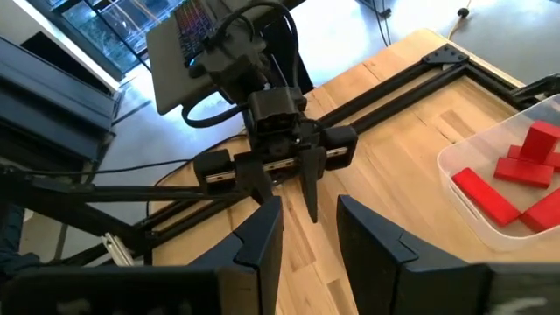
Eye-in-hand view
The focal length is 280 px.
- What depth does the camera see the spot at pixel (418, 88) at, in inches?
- It's roughly 21.6in from the lens.
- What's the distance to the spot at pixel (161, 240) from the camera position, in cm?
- It's about 59.8cm away.
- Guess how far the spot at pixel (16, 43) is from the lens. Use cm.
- Its depth is about 261.8cm.
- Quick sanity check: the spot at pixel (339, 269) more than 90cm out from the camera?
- No.
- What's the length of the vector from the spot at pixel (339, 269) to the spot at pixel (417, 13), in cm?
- The distance is about 218.1cm.
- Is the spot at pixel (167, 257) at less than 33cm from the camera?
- No.
